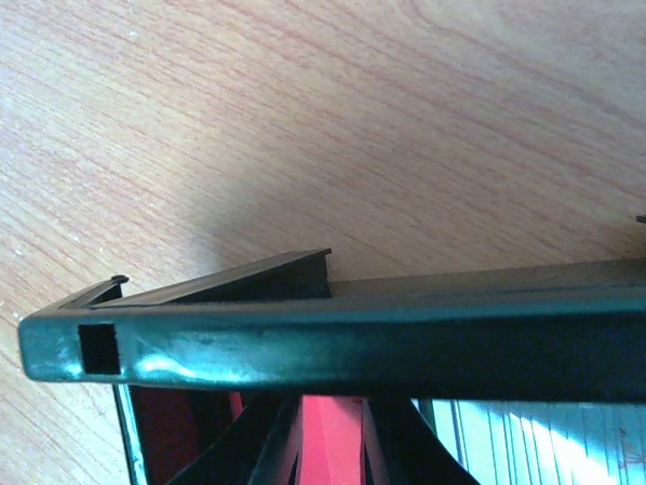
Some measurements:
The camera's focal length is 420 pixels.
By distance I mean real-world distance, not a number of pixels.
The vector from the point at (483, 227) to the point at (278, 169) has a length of 62mm.
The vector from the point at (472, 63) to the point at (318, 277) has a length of 70mm.
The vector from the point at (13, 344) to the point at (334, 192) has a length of 160mm.
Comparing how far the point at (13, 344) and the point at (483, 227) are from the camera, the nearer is the point at (483, 227).
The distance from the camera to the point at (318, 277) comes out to 118mm.
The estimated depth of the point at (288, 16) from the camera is 124mm.
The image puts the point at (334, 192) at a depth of 125mm.
